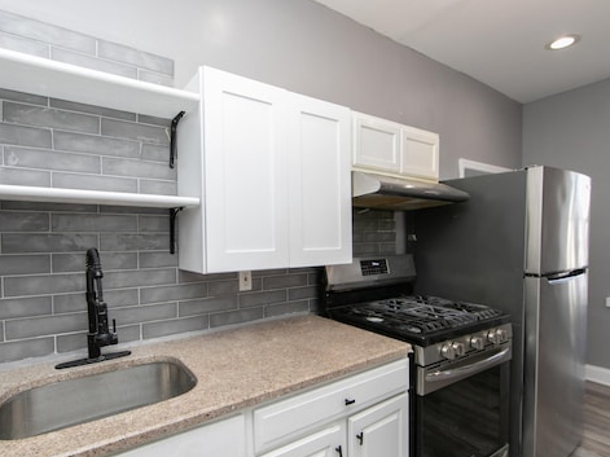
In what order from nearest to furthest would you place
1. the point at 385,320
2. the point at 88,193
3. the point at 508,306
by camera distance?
the point at 88,193 → the point at 385,320 → the point at 508,306

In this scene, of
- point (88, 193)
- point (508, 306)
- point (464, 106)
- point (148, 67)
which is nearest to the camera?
point (88, 193)

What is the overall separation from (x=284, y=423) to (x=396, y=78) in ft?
7.80

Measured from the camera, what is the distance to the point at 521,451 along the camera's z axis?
196 cm

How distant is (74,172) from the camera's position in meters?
1.18

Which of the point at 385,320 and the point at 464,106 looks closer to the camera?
the point at 385,320

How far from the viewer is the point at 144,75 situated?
1360 mm

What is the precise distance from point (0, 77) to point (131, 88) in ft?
1.33

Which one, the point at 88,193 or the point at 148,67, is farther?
the point at 148,67

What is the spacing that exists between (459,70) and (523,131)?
1.28 metres

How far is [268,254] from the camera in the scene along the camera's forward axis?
1402mm

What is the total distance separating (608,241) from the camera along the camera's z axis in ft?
10.8

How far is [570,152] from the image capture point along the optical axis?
11.5 ft

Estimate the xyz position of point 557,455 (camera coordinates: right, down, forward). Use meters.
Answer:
(1.45, 1.33, 2.07)

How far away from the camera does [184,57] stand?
150cm

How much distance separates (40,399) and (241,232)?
0.92m

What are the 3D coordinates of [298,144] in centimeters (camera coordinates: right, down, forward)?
(-4, -38, 152)

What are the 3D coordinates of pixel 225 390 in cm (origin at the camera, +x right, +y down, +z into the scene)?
(-25, 51, 97)

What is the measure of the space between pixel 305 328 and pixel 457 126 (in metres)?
2.28

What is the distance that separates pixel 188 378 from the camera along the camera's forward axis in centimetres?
114

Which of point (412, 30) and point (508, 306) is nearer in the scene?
point (508, 306)

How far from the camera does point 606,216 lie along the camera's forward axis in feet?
10.8

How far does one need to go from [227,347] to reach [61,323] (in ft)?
2.16
